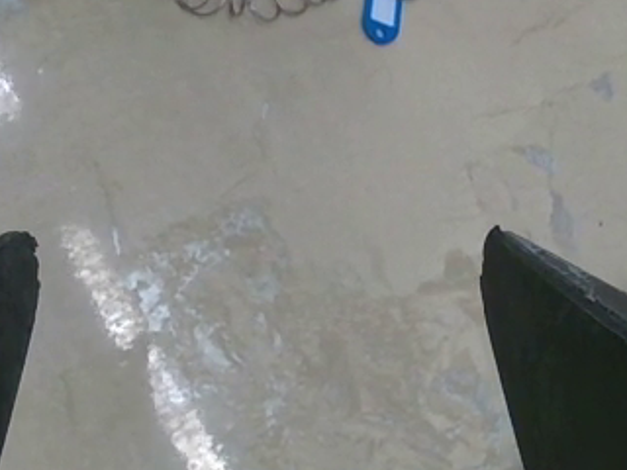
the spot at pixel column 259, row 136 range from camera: 38 centimetres
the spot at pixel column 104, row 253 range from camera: 35 centimetres
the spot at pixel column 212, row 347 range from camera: 36 centimetres
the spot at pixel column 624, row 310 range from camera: 10 centimetres
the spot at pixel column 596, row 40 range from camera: 47 centimetres
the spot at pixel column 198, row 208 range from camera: 36 centimetres
